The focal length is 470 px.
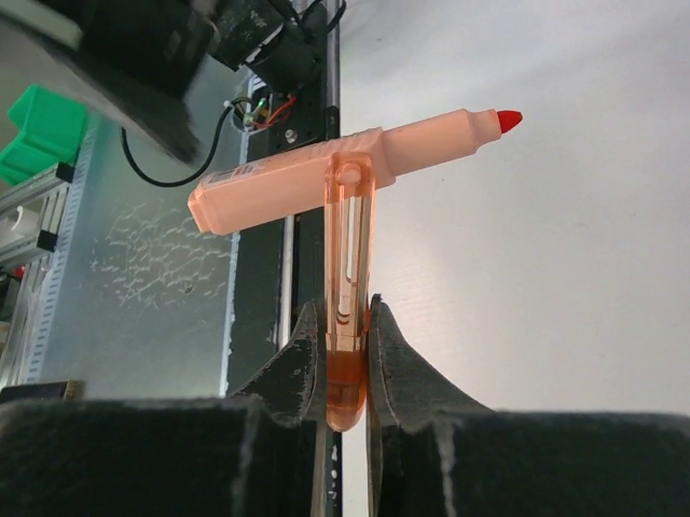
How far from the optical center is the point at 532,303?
0.32 meters

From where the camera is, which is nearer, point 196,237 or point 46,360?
point 196,237

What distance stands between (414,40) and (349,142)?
415 millimetres

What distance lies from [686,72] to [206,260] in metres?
0.46

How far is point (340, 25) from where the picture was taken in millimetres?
533

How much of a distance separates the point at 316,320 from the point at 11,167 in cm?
87.2

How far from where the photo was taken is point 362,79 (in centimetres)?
48.2

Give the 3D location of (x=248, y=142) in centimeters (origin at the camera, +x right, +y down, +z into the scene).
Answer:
(-11.2, -13.5, 54.2)

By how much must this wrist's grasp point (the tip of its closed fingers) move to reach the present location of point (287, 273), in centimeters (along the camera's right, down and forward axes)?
(-5.6, -0.3, 29.3)

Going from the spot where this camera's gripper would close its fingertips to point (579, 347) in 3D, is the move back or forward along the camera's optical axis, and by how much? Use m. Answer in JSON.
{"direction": "forward", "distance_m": 0.145}

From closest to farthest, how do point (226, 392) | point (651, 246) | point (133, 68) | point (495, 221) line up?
point (133, 68) → point (651, 246) → point (495, 221) → point (226, 392)

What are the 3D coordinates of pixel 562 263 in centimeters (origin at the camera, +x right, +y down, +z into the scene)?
(15.0, 0.3, 31.7)

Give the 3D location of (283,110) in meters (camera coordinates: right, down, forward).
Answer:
(-0.068, -0.163, 0.512)

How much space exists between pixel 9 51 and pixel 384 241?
283mm

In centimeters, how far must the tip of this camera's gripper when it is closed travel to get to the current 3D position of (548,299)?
21.4

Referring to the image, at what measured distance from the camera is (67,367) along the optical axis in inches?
23.04

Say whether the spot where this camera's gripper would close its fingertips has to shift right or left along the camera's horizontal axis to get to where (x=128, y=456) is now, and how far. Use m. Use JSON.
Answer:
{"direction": "left", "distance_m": 0.017}

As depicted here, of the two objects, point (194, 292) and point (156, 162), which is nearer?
point (194, 292)

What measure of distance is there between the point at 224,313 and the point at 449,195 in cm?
24.8

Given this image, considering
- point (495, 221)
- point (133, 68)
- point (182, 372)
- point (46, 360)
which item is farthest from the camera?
point (46, 360)

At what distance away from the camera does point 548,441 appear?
0.108 ft

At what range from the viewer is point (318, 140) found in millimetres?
479

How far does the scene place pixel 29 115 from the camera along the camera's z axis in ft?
2.36

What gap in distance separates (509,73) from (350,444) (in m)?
0.39

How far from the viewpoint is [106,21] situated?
0.652 ft

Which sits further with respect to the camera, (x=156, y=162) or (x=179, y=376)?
(x=156, y=162)

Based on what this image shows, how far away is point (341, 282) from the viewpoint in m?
0.10
